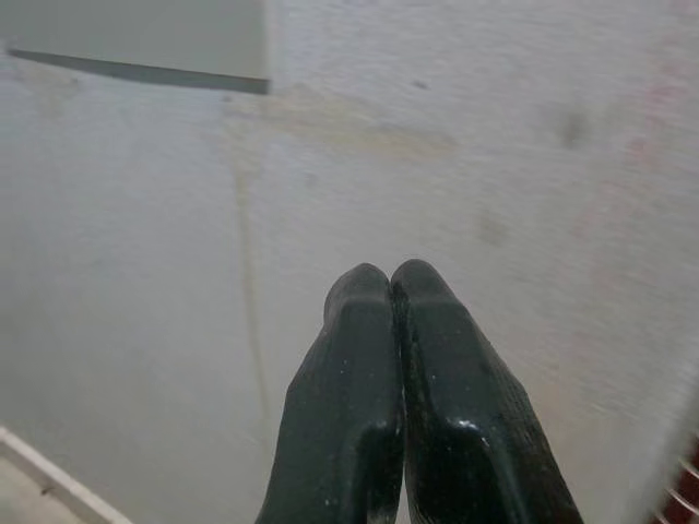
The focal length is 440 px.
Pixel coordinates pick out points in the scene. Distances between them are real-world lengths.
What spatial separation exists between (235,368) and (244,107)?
24.0cm

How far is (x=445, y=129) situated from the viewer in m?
0.236

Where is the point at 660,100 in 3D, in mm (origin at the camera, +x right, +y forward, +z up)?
(132, 187, 66)

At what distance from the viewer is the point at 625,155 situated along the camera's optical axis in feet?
0.659

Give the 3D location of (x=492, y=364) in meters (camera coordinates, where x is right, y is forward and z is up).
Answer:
(0.021, 0.066, -0.016)

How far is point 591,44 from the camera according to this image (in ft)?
0.628

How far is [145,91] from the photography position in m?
0.331

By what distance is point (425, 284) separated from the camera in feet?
0.268

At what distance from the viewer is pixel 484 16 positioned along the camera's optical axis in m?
0.207

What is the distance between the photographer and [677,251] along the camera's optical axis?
205mm

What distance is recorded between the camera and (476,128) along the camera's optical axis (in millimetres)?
228

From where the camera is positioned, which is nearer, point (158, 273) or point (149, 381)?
point (158, 273)

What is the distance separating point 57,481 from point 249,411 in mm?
715

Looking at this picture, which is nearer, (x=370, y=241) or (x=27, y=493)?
(x=370, y=241)

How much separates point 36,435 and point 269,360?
74.3 centimetres

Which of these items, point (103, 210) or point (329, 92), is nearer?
point (329, 92)

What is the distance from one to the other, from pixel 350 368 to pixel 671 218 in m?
0.205

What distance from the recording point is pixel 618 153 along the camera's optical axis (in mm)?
202

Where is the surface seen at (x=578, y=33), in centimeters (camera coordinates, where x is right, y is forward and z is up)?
(9.9, 19.2, 9.7)

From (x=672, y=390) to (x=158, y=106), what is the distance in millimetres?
376

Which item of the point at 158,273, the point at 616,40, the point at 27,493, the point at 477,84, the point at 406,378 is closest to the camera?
the point at 406,378

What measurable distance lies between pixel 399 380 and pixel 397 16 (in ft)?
0.705

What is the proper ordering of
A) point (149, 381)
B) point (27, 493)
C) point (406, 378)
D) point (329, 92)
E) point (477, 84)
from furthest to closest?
point (27, 493) → point (149, 381) → point (329, 92) → point (477, 84) → point (406, 378)
